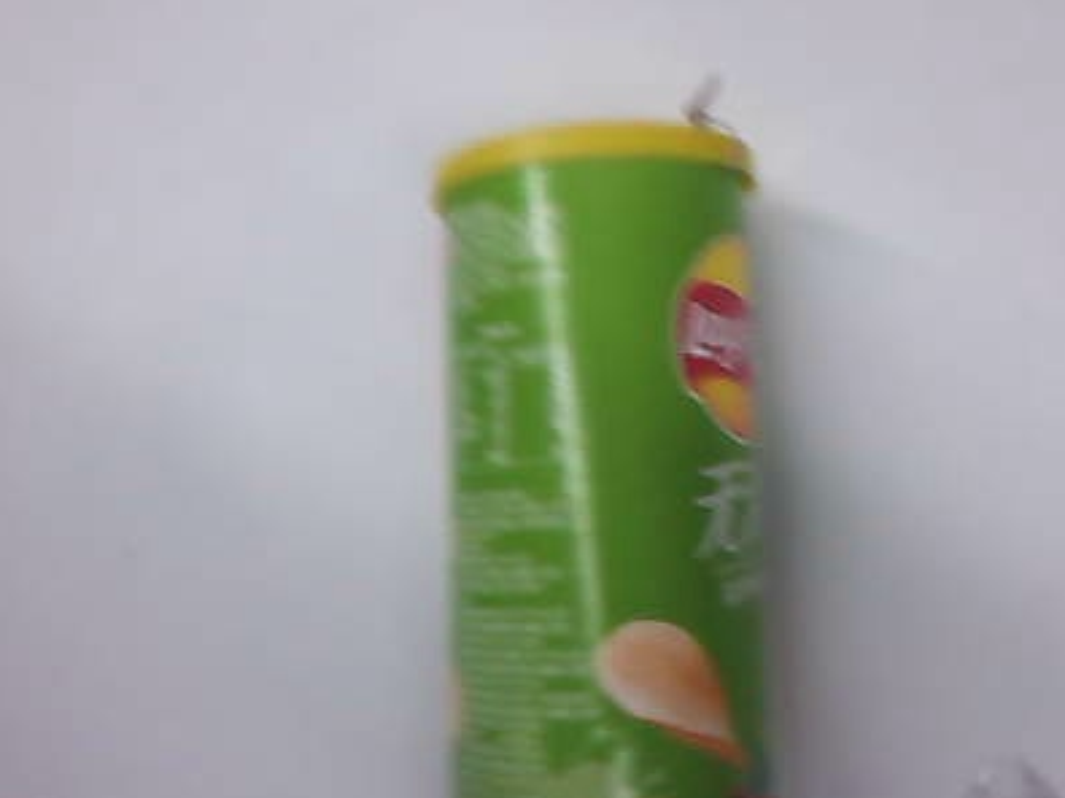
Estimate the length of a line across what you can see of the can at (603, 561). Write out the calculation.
Real size ≈ 6.3 cm
Opposite edges: (450, 565), (763, 557)
Size in pixels = sqrt((763 - 450)^2 + (565 - 557)^2) = 313 px
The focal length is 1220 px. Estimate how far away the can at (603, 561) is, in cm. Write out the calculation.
Distance = focal length * real size / size in pixels = 1220 * 6.3 / 313 = 24.6 cm
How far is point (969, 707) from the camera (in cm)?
28.1
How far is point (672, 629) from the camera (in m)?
0.228
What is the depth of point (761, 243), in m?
0.307
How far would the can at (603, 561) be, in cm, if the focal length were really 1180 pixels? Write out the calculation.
Distance = focal length * real size / size in pixels = 1180 * 6.3 / 313 = 23.8 cm
